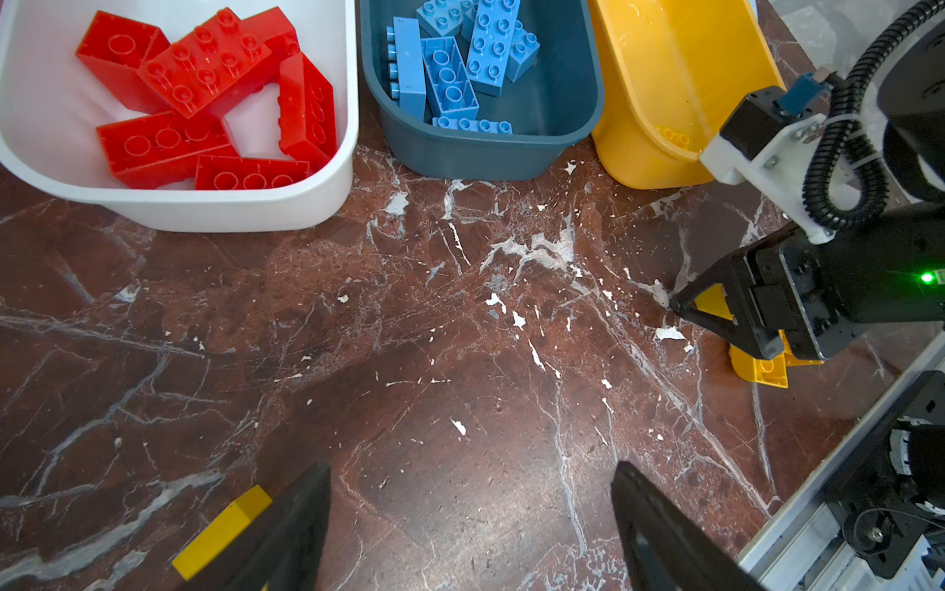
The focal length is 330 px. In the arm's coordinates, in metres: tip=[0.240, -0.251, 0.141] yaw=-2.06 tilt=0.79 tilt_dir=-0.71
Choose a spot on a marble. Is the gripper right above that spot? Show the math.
Marble: at (428, 343)
Spot straight below the gripper: (422, 439)
Error right in the image ≈ 0.002 m
Error up in the image ≈ 0.059 m
Image right, in the arm's axes = (cos(yaw), sin(yaw)) = (cos(-2.06), sin(-2.06)) = (-0.470, -0.883)
Image up, in the arm's axes = (-sin(yaw), cos(yaw)) = (0.883, -0.470)
Move = error right × image right + error up × image up = 0.002 × (-0.470, -0.883) + 0.059 × (0.883, -0.470) = (0.051, -0.029) m
New position = tip + move = (0.240, -0.251) + (0.051, -0.029) = (0.291, -0.280) m
Length of the move = √(0.051² + (-0.029)²) = 0.059 m
Lined up (within 0.02 m)? 0.059 ≥ 0.02, so no
